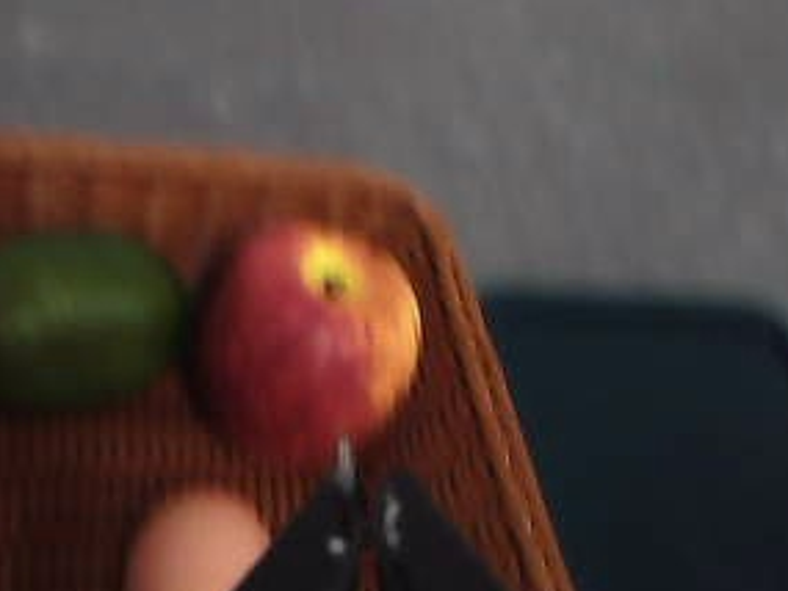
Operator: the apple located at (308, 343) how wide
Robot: 3 inches
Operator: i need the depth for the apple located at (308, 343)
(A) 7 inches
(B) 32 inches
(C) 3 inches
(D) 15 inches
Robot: D
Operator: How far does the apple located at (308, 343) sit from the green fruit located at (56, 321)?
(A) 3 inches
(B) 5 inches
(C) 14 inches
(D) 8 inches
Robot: A
